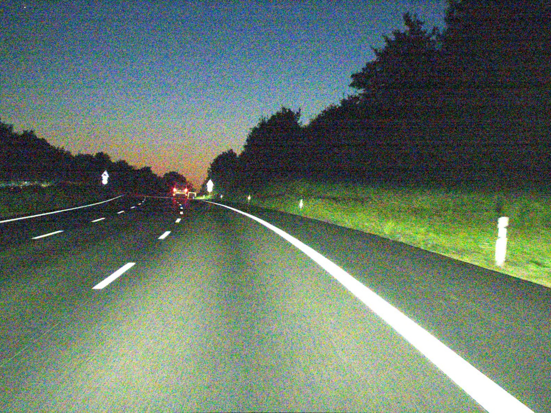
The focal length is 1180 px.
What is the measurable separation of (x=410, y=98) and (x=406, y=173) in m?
17.6

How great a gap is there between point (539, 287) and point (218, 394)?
34.4 ft

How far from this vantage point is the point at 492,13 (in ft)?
165

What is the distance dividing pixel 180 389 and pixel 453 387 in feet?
7.00

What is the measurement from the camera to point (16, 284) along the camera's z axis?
18443 millimetres

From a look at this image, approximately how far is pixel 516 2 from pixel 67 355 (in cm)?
4318

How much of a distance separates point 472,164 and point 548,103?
23.6 feet

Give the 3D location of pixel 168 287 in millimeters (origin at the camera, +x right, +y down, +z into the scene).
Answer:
(-1634, 1235, 18008)

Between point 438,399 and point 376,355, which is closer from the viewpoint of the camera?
point 438,399

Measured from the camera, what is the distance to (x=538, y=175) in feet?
120

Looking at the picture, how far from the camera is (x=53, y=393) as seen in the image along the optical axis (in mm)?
8748

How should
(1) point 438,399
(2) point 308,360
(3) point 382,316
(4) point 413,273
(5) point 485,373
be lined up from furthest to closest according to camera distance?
1. (4) point 413,273
2. (3) point 382,316
3. (2) point 308,360
4. (5) point 485,373
5. (1) point 438,399

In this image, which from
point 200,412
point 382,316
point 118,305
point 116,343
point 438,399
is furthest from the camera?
point 118,305

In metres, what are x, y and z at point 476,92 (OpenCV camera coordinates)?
(8.86, -5.00, 52.12)

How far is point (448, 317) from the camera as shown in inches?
552

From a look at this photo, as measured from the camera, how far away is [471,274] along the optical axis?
21104 millimetres

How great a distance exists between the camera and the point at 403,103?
7464 cm

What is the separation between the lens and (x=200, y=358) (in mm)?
10582

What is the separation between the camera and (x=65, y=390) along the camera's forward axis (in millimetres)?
8925

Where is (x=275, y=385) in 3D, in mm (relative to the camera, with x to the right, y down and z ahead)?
(2, 1388, 9226)

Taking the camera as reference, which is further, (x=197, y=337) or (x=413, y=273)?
(x=413, y=273)

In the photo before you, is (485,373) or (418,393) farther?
(485,373)

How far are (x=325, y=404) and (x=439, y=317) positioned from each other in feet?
19.1
